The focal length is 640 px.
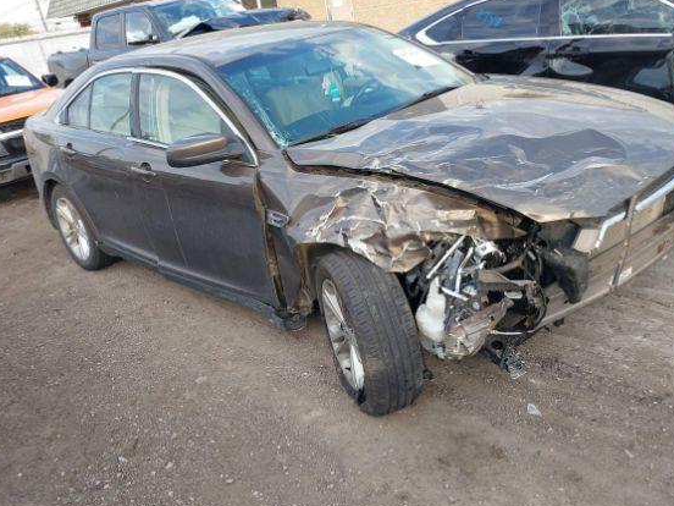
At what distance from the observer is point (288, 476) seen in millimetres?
2847

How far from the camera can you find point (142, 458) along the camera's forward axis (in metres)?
3.11

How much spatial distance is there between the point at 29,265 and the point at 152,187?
2.75m

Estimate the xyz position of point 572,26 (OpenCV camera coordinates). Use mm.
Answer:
(2062, -1989, 5687)

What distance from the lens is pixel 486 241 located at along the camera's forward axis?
265cm

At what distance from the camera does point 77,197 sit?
16.2 feet

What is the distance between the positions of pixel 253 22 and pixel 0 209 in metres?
4.11

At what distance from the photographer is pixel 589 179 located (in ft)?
8.67

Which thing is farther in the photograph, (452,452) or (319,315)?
(319,315)

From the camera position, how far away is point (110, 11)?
10.2 meters

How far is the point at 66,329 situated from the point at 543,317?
3.39 metres

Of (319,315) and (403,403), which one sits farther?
(319,315)

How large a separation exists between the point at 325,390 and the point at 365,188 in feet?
3.91

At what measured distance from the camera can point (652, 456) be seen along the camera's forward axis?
265 centimetres

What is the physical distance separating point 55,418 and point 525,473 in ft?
8.18

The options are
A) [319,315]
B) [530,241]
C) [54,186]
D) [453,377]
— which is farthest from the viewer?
[54,186]

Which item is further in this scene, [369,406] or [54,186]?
[54,186]

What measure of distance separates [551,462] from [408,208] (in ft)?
3.97

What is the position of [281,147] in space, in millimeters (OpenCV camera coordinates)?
(-281, -534, 3242)

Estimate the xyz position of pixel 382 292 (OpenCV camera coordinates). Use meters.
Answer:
(0.20, 0.17, 2.76)

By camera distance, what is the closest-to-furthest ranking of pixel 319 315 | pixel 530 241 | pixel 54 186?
1. pixel 530 241
2. pixel 319 315
3. pixel 54 186

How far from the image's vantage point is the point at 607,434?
2.80 meters

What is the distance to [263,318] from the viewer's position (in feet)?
14.0
